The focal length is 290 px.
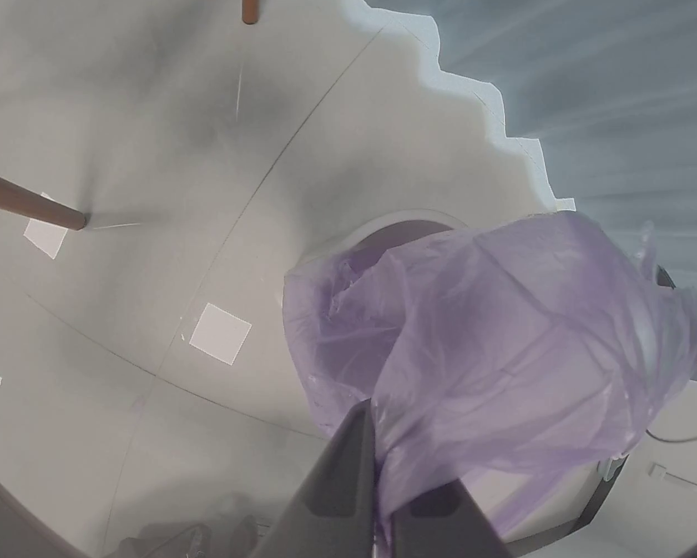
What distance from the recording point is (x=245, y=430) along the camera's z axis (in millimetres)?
458

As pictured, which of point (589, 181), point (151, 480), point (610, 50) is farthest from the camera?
point (589, 181)

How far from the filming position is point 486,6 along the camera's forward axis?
317mm

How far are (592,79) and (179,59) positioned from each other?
27.23 inches

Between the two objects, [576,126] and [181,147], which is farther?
[576,126]

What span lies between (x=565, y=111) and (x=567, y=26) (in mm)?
161

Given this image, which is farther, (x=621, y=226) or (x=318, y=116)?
(x=621, y=226)

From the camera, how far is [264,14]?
0.37 meters

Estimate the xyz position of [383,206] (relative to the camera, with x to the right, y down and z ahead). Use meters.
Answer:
(0.061, -0.126, 0.490)

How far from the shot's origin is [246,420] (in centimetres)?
45.6

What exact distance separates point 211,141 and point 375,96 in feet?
0.96

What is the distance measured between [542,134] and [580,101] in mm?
138

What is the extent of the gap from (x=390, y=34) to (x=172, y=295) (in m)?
0.61

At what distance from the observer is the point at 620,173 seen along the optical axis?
42.5 centimetres

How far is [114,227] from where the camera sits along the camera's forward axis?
358 millimetres

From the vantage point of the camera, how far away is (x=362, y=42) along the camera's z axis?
0.43 metres

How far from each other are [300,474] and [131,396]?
0.33 metres

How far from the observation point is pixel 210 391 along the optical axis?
0.43 m

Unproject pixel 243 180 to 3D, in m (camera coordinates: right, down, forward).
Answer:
(-0.160, -0.146, 0.410)

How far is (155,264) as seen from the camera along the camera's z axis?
385 mm

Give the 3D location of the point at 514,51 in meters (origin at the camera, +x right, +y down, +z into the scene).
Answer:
(0.283, -0.395, 0.361)

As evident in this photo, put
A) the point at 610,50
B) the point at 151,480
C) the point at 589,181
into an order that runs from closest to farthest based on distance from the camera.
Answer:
1. the point at 610,50
2. the point at 151,480
3. the point at 589,181
